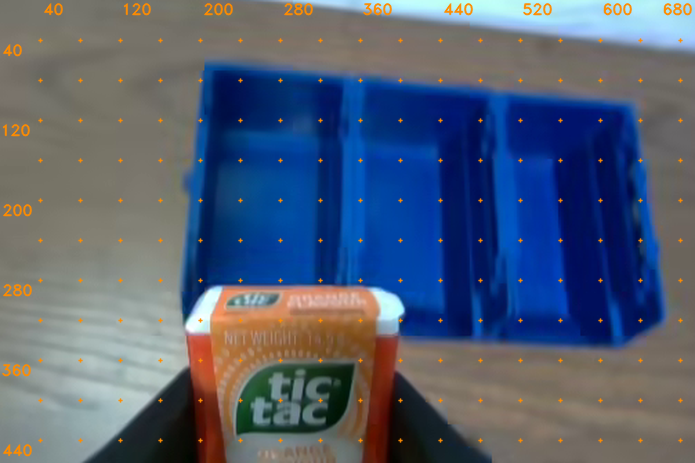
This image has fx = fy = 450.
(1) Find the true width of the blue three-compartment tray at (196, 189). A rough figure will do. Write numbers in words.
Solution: Seven inches
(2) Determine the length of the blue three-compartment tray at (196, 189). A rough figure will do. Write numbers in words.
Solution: Twelve inches
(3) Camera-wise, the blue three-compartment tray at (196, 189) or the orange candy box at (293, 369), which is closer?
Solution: The orange candy box
